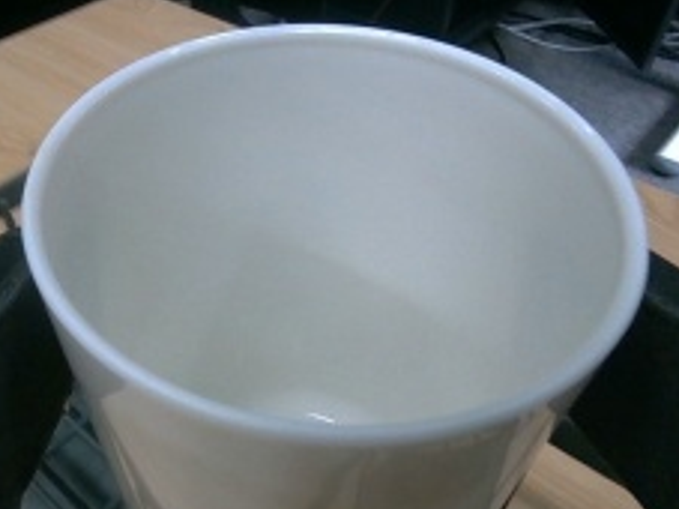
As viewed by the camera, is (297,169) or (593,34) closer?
(297,169)

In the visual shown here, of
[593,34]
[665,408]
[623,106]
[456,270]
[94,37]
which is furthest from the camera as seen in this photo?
[593,34]

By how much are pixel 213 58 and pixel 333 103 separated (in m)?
0.019

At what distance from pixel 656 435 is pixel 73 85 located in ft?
1.390

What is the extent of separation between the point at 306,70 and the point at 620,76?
5.986ft

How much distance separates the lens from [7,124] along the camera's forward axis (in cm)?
38.1

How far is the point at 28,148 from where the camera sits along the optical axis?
364mm

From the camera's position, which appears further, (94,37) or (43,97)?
(94,37)

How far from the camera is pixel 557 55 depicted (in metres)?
1.788

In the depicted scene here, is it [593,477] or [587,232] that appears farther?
[593,477]

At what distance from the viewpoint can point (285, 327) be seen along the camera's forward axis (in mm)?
132

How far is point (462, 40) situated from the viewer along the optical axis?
64.97 inches

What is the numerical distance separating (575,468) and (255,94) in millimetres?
210

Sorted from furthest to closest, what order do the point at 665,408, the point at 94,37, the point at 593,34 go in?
1. the point at 593,34
2. the point at 94,37
3. the point at 665,408

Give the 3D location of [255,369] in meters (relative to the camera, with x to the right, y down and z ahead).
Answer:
(-0.018, 0.024, 0.137)

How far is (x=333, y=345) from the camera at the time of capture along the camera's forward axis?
134mm

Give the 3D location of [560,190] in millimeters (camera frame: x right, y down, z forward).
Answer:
(27, -8, 86)

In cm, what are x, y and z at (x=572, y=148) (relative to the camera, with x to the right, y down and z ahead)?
(2.8, -1.3, 8.3)

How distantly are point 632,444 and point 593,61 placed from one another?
1.878 m

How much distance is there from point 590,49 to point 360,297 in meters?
1.902

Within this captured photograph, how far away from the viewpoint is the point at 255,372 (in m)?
0.138

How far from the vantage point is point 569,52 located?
1.809 m

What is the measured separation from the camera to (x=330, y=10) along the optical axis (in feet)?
4.842
